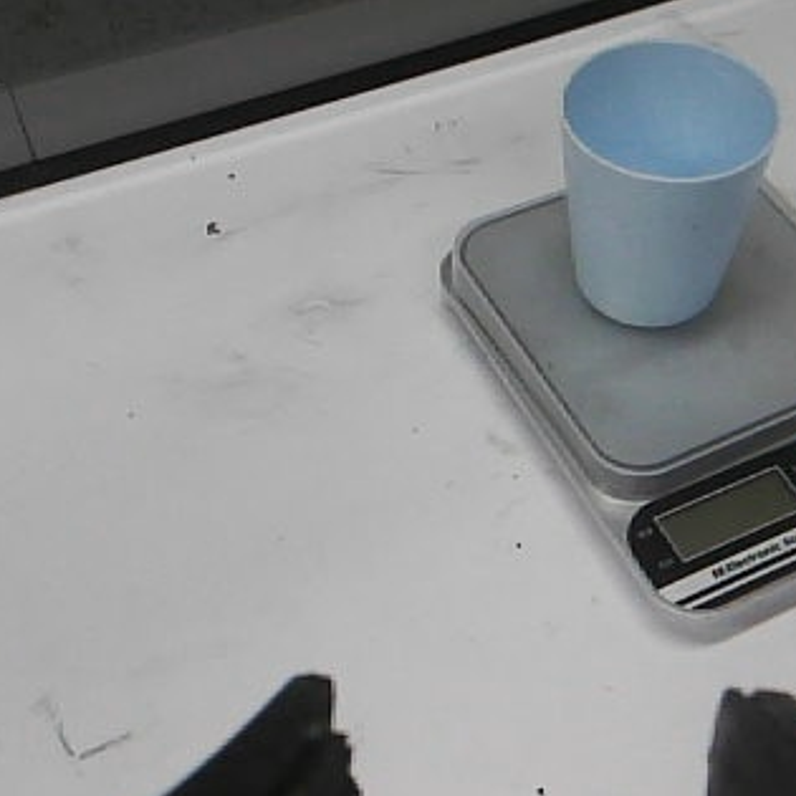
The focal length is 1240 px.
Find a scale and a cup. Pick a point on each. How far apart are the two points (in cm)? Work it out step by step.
Scale: pixel (761, 451), depth ≈ 46.3 cm
Cup: pixel (665, 122), depth ≈ 45.8 cm
Gap across the image ≈ 12.6 cm
Depth gap = 46.3 − 45.8 = 0.5 cm
Straight-line distance = √(gap across the image² + depth gap²) = √(12.6² + 0.5²) = 12.6 cm
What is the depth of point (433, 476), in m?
0.478
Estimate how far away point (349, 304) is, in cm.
53.1
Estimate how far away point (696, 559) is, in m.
0.434
